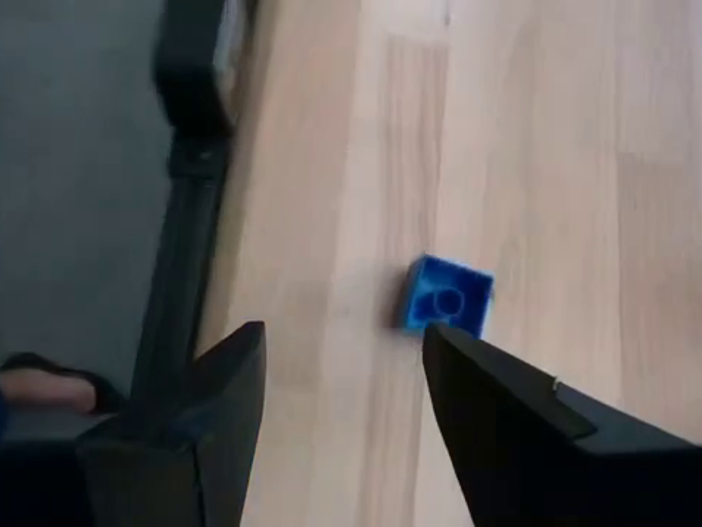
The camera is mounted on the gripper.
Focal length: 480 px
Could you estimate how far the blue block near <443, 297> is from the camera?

7.9 in

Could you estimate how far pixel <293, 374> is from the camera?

8.1 in

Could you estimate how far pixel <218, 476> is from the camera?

2.6 in

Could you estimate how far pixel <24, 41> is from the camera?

39.7 in

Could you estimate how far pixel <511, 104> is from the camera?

9.9 in

